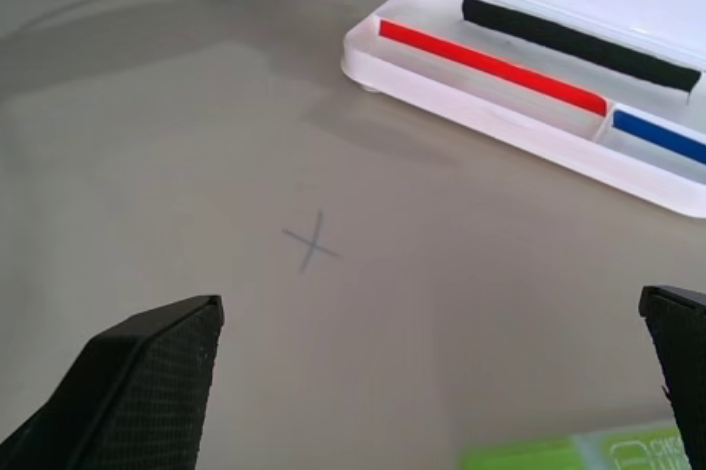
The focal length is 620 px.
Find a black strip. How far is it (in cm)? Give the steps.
Position in the image: (574, 46)
Edges: (463, 6), (694, 83)
Size in the image = sqrt((694 - 463)**2 + (83 - 6)**2) = 243 px
Actual size ~ 13.2 cm
Depth = focal length * actual size / size in the image = 620 * 13.2 / 243 = 33.7 cm
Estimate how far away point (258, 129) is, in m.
0.308
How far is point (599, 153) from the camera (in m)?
0.267
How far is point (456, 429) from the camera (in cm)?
20.1
